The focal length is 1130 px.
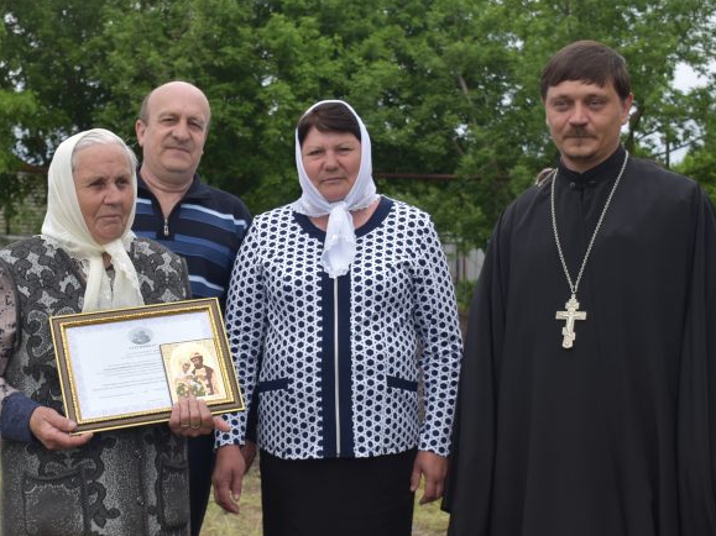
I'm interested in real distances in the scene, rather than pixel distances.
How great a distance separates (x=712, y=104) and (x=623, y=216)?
1600 centimetres

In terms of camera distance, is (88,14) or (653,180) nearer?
(653,180)

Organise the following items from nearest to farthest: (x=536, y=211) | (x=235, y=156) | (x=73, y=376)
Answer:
(x=73, y=376), (x=536, y=211), (x=235, y=156)

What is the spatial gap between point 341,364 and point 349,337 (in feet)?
0.27

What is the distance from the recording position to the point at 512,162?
1928cm

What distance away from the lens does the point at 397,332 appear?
3333mm

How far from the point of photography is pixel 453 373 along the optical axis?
11.2 ft

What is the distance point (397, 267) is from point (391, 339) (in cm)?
21

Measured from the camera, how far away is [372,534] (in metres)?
3.25

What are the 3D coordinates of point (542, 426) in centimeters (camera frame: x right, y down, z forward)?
(50, 43, 302)

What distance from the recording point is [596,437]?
9.71 ft

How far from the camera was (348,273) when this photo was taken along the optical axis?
3294mm

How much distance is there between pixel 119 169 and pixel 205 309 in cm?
41

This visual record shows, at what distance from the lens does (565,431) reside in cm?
298

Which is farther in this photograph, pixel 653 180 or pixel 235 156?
pixel 235 156

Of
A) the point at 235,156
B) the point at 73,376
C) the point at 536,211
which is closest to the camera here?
the point at 73,376

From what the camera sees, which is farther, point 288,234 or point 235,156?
point 235,156

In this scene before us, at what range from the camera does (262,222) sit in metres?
3.47

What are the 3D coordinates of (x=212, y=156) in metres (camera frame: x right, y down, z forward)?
(-2.64, -2.02, 20.92)

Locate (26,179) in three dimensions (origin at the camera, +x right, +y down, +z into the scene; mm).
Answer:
(-5859, -1548, 20588)

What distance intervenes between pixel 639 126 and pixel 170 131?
15.4 m

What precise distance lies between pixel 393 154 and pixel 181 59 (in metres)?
4.74

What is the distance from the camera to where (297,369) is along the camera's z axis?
10.7 ft
